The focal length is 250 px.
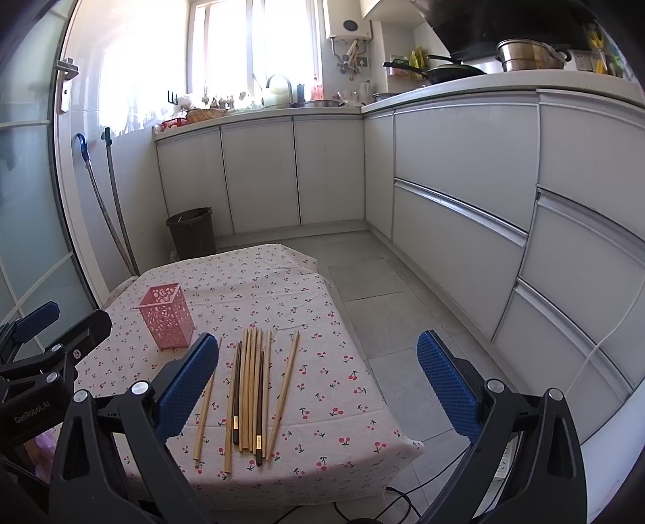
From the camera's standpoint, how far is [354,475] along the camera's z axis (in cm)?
22.6

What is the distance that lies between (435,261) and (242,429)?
2.673 ft

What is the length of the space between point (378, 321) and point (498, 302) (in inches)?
16.39

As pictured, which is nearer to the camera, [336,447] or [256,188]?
[336,447]

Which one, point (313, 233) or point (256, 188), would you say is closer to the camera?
point (256, 188)

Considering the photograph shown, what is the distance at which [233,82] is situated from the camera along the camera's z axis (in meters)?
1.484

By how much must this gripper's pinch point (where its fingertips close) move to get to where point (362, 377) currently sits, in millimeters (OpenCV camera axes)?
(63, 126, 207)

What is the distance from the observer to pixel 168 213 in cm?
128.2

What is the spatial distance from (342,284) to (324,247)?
40.6cm

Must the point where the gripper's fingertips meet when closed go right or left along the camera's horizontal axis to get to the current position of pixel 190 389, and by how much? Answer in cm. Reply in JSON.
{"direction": "left", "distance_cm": 5.0}

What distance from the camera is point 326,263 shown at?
4.037 feet

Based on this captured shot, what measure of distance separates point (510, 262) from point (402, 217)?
61.6cm

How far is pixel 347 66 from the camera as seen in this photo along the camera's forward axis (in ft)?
4.773

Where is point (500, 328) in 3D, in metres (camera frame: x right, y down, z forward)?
(0.491, 0.167, 0.525)

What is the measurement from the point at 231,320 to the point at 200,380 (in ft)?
1.340

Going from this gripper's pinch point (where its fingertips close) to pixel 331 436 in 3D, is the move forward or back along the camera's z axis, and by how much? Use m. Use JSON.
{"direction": "forward", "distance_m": 0.125}

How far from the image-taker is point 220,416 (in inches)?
10.99

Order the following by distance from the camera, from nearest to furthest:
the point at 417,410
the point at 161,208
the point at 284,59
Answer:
1. the point at 417,410
2. the point at 161,208
3. the point at 284,59

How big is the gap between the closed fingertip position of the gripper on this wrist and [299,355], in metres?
0.281

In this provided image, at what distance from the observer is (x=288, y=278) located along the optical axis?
0.603 metres

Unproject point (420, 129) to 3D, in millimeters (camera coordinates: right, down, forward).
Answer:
(371, -496, 748)

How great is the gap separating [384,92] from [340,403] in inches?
72.85

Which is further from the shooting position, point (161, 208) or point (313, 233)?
point (313, 233)

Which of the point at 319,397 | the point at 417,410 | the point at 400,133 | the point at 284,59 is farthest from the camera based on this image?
the point at 284,59

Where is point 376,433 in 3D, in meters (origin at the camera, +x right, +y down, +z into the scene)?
(0.072, 0.207, 0.252)

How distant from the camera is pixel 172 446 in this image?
0.224 meters

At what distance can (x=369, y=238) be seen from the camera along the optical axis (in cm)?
147.6
